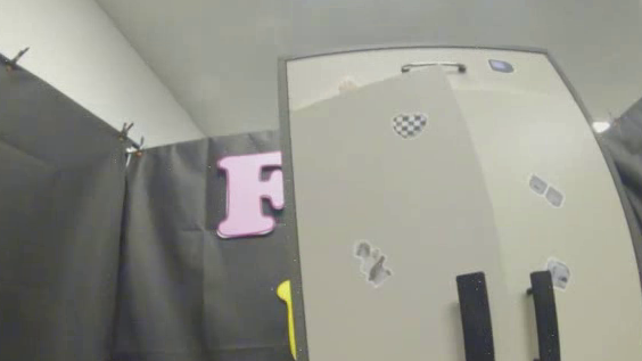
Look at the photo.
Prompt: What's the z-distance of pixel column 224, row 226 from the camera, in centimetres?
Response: 67.9 centimetres

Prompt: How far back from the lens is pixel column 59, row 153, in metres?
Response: 0.600 metres

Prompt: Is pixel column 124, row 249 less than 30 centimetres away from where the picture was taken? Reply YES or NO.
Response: NO

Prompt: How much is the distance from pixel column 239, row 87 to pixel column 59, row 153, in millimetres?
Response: 1078 millimetres

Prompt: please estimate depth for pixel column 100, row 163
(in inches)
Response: 28.2 inches

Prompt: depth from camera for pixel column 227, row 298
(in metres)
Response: 0.610 metres

